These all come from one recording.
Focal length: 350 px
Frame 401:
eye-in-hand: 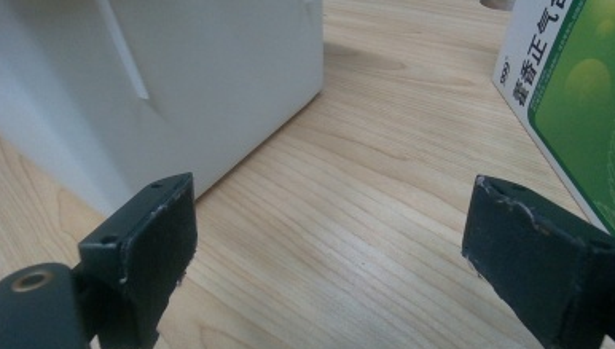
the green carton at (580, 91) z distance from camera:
154 millimeters
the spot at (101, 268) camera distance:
60 millimeters
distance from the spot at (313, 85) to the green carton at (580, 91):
136 millimeters
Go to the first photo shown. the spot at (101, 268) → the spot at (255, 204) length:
113 millimeters
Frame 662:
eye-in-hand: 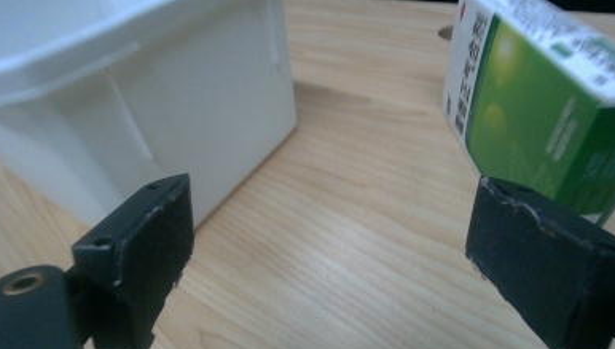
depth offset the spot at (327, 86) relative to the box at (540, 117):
181 millimeters
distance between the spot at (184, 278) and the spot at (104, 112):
99 millimeters
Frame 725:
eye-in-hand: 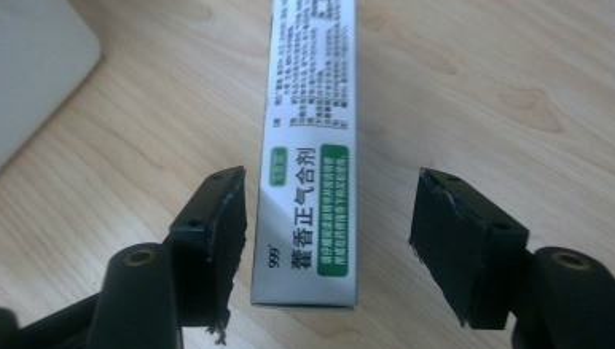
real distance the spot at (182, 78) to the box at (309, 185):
151 millimeters
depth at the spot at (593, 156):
198 millimeters
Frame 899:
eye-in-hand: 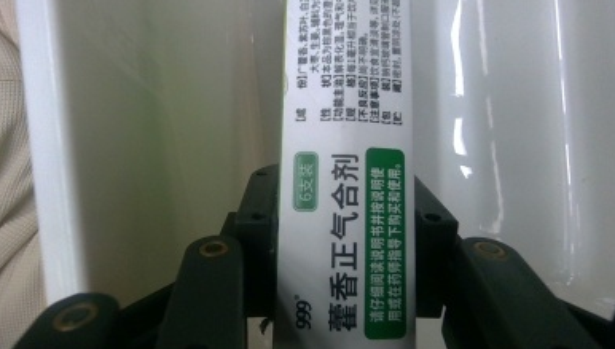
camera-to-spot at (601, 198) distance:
177 millimeters
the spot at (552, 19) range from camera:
177 millimeters
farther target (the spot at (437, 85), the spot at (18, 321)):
the spot at (18, 321)
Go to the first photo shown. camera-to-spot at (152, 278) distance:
70 millimeters
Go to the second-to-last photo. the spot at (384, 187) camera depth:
193 millimeters
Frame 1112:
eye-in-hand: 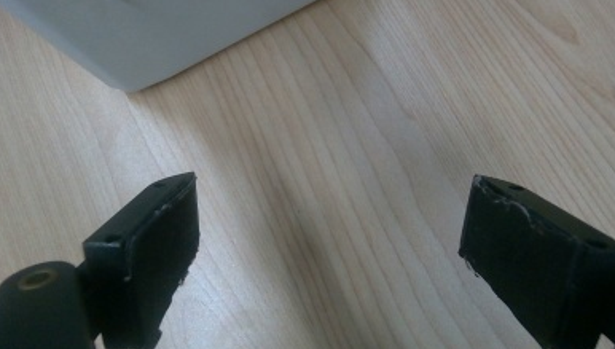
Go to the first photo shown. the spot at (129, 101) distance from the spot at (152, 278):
76 millimeters
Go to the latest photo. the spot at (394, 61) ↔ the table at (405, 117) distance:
29 millimeters
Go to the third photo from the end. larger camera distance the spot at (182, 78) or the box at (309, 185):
the spot at (182, 78)
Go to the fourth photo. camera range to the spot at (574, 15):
176 millimeters
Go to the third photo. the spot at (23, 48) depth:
162 millimeters
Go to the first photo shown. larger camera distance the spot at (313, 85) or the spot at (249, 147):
the spot at (313, 85)
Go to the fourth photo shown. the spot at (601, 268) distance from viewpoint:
179 millimeters
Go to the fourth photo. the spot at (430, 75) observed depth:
181 millimeters
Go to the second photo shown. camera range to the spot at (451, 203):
210 millimeters
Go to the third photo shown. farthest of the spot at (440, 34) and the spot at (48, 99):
the spot at (440, 34)
